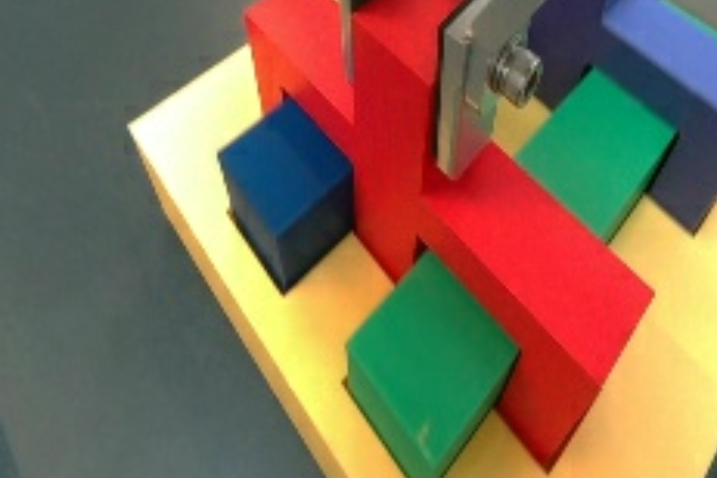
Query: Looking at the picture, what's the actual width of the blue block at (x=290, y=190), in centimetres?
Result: 4.4 cm wide.
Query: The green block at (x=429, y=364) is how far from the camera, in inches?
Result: Looks like 5.5 in.
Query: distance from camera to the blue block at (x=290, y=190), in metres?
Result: That's 0.167 m.
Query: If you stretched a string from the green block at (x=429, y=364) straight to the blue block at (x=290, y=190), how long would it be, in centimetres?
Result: Somewhere around 6.5 cm.
